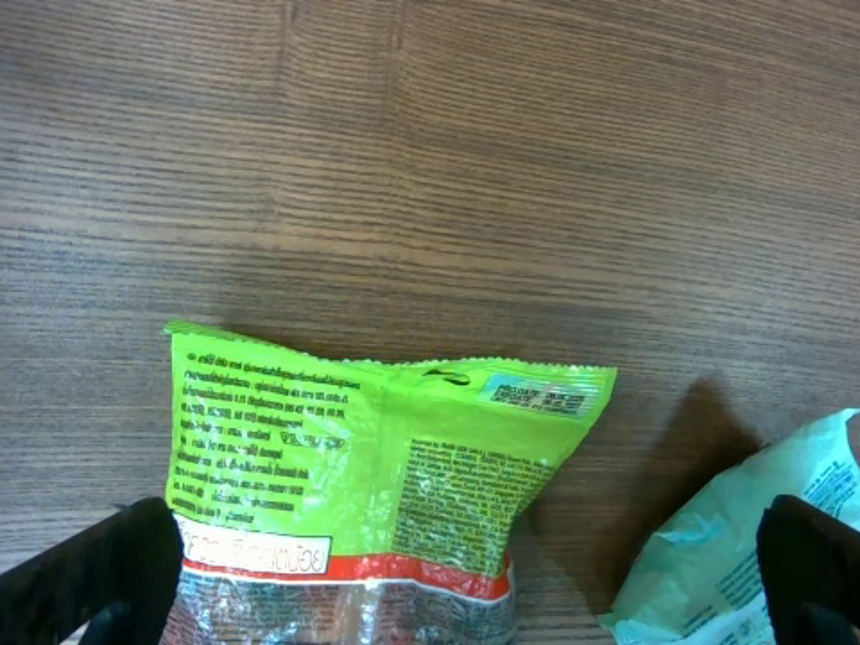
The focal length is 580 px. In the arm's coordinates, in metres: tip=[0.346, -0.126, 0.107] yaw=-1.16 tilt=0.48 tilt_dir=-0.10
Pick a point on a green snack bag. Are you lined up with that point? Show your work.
Green snack bag: at (357, 468)
Where the gripper would land: (398, 419)
Offset right in the image ≈ -0.013 m
Offset up in the image ≈ -0.015 m
Image right, in the arm's axes = (cos(yaw), sin(yaw)) = (cos(-1.16), sin(-1.16)) = (0.399, -0.917)
Image up, in the arm's axes = (-sin(yaw), cos(yaw)) = (0.917, 0.399)
Move = offset right * image right + offset up * image up = -0.013 * (0.399, -0.917) + (-0.015) * (0.917, 0.399) = (-0.019, 0.006) m
Goal = tip + move = (0.346, -0.126) + (-0.019, 0.006) = (0.327, -0.120) m
Distance to move = sqrt((-0.019)^2 + 0.006^2) = 0.01992 m
Lined up (within 0.02 m)? 0.01992 < 0.02, so yes
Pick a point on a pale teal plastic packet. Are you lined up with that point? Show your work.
Pale teal plastic packet: at (692, 599)
Where the gripper would land: (398, 419)
Offset right in the image ≈ 0.108 m
Offset up in the image ≈ -0.072 m
Image right, in the arm's axes = (cos(yaw), sin(yaw)) = (cos(-1.16), sin(-1.16)) = (0.399, -0.917)
Image up, in the arm's axes = (-sin(yaw), cos(yaw)) = (0.917, 0.399)
Move = offset right * image right + offset up * image up = 0.108 * (0.399, -0.917) + (-0.072) * (0.917, 0.399) = (-0.023, -0.128) m
Goal = tip + move = (0.346, -0.126) + (-0.023, -0.128) = (0.323, -0.254) m
Distance to move = sqrt((-0.023)^2 + (-0.128)^2) = 0.130 m
Lined up (within 0.02 m)? 0.130 >= 0.02, so no
